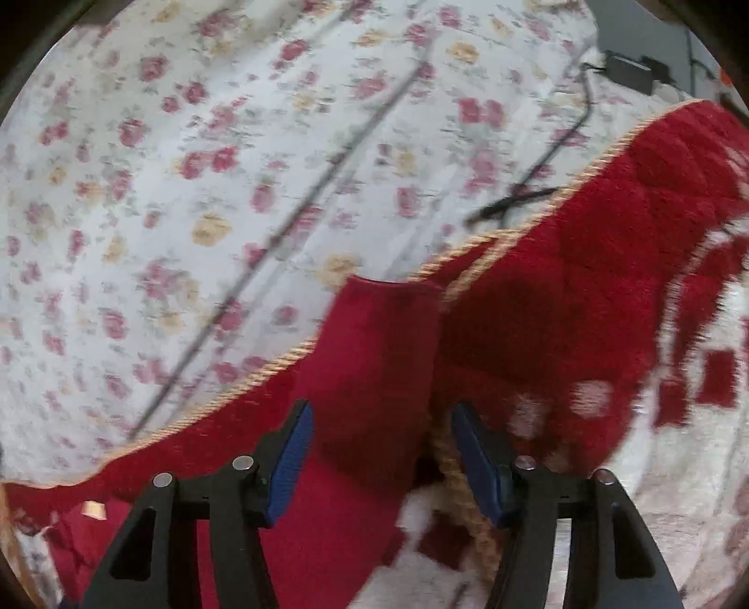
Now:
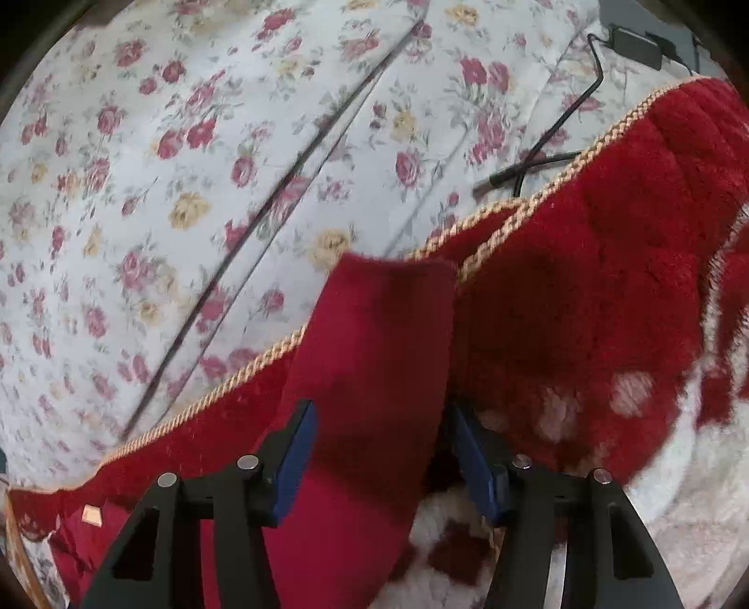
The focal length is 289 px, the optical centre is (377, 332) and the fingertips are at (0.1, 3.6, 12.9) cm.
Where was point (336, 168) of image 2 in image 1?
[345, 200]
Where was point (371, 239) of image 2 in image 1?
[373, 264]
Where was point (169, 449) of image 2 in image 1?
[177, 448]
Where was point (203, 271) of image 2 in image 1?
[222, 286]
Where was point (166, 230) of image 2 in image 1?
[188, 246]
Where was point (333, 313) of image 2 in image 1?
[337, 327]
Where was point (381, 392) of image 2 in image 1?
[377, 396]
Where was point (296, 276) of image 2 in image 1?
[306, 294]
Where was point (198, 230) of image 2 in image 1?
[218, 248]
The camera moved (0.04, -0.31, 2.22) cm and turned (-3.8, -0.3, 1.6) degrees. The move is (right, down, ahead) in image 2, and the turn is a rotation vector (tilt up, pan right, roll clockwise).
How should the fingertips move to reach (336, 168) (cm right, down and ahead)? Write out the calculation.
In image 1: (345, 200)
Lens distortion: too large to triangulate
Depth by eye: about 13.8 cm
Right of the camera: about -2.2 cm
Down from the camera: about -8.9 cm
From the fingertips = (right, down, depth) - fingertips = (-2.2, -8.9, 13.8) - (0.1, 3.6, 12.9) = (-2.3, -12.5, 0.9) cm
Between the fingers? no
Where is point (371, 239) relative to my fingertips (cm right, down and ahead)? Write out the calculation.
In image 1: (373, 264)
Lens distortion: small
With the camera's turn undone = (373, 264) rotated by (3.8, 0.3, -1.6) degrees = (372, 244)
Disparity in y = 244 - 239 = 5 px, too small to triangulate
Depth by eye: about 16.0 cm
Right of the camera: about -0.3 cm
Down from the camera: about -5.3 cm
From the fingertips = (right, down, depth) - fingertips = (-0.3, -5.3, 16.0) - (0.1, 3.6, 12.9) = (-0.4, -8.9, 3.1) cm
Between the fingers? no
